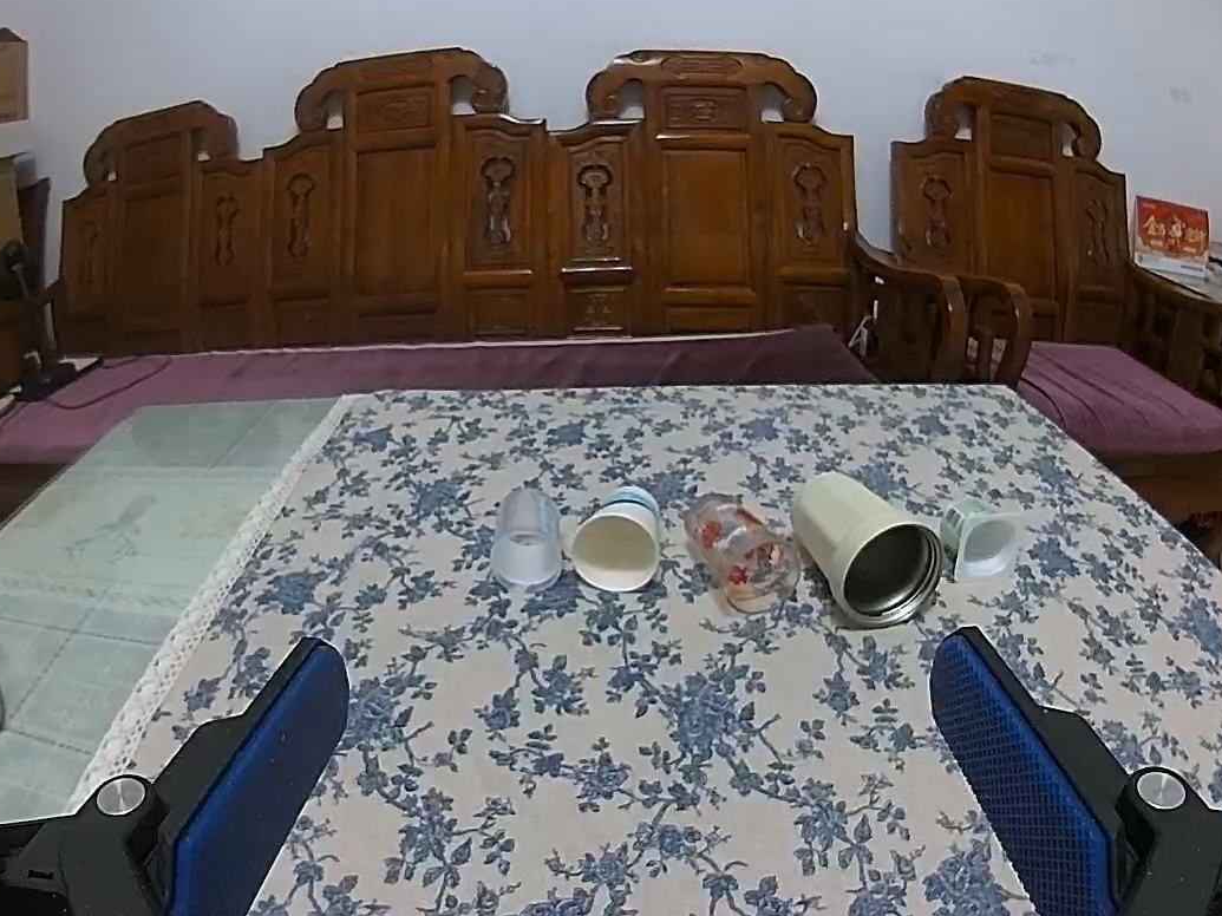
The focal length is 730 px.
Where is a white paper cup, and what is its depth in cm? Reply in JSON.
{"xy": [619, 541], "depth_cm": 57.6}
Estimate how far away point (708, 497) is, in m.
0.63
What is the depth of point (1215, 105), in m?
1.48
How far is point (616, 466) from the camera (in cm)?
78.6
